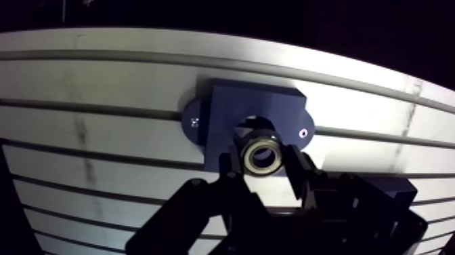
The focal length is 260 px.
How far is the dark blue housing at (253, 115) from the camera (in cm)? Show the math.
Physical size ≈ 10.5 cm
Endpoints: (184, 134), (306, 101)
Apparent size = √((306 − 184)² + (134 − 101)²) = 126 px
Distance = focal length × physical size ÷ apparent size = 260 × 10.5 ÷ 126 = 21.7 cm
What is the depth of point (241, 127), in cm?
19.6
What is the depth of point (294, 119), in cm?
20.3
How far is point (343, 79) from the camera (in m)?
0.220
